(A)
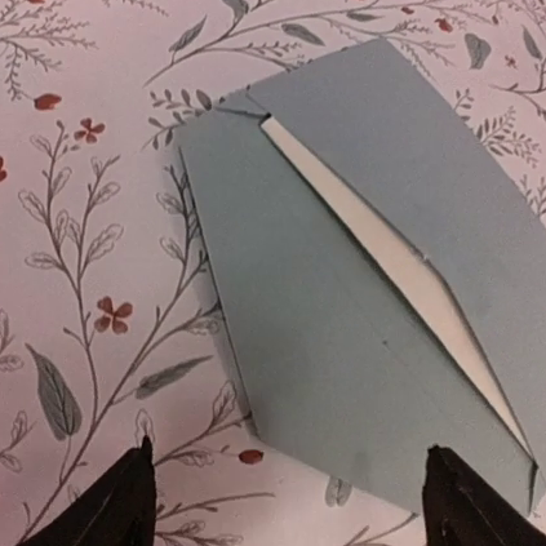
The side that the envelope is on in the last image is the right.
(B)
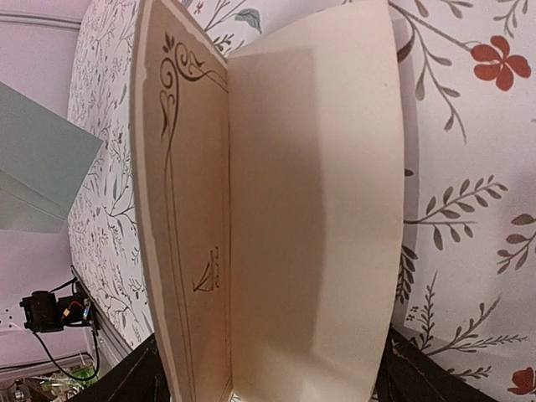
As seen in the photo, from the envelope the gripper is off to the right.
